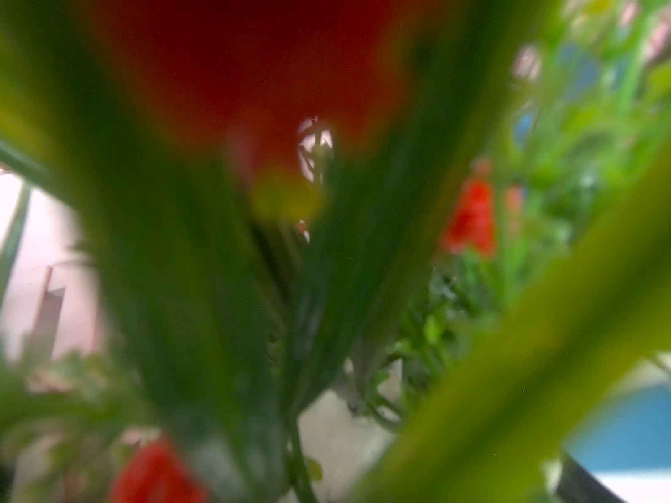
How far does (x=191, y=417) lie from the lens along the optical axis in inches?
3.62

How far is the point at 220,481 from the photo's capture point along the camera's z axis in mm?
92

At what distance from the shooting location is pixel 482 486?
0.208ft

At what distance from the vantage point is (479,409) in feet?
0.270

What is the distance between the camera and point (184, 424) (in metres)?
0.092

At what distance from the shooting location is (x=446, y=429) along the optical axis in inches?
3.53

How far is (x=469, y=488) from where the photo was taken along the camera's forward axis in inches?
3.42

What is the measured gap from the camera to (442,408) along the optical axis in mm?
91
